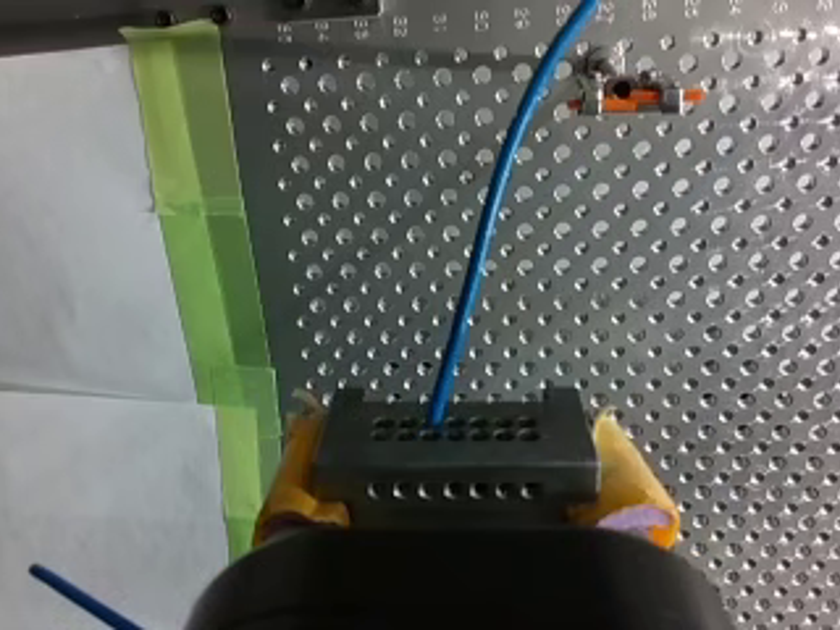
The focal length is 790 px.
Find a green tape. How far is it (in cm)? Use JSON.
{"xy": [177, 53], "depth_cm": 41.2}
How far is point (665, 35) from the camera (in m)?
0.381
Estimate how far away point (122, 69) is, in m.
0.419
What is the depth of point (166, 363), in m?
0.482
